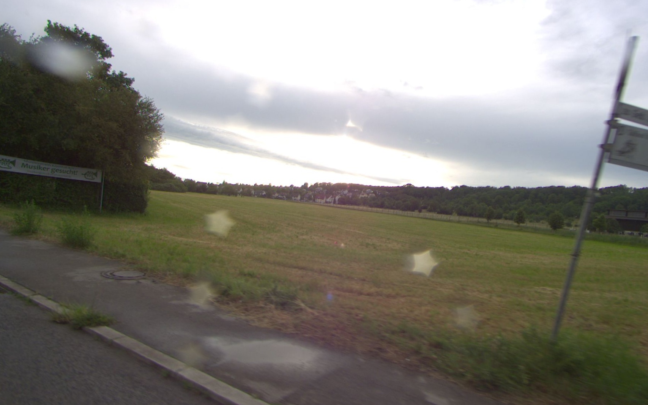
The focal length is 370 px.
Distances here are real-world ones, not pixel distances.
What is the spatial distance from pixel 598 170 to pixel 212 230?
1750 centimetres

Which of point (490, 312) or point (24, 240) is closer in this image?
point (490, 312)

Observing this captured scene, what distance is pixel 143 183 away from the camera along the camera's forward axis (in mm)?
24067

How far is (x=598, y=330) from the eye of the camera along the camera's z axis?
19.4 feet

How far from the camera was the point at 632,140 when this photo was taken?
12.5 feet

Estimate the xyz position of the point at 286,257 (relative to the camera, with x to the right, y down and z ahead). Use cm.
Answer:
(-104, 148, 1045)

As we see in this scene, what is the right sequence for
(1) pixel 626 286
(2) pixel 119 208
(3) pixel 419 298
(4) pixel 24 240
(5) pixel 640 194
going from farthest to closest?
(2) pixel 119 208, (1) pixel 626 286, (4) pixel 24 240, (3) pixel 419 298, (5) pixel 640 194

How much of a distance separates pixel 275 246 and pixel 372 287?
303 inches

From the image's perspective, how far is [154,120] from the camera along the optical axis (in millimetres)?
23149

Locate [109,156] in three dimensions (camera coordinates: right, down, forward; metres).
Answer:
(-12.31, -2.52, 22.11)

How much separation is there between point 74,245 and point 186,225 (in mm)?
13908

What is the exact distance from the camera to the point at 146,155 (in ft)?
78.3

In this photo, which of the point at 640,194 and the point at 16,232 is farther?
the point at 16,232

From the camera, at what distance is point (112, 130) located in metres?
19.7

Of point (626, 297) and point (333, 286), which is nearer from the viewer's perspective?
point (333, 286)

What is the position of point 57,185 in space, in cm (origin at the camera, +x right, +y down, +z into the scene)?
(-1393, -83, 2017)

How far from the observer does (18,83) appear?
17229mm

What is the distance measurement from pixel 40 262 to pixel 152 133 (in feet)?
54.9

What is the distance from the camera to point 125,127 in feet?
68.9

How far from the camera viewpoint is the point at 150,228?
673 inches

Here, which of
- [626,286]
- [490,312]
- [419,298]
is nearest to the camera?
[490,312]

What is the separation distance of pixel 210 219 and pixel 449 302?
23.9 metres

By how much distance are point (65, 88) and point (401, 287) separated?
20065mm
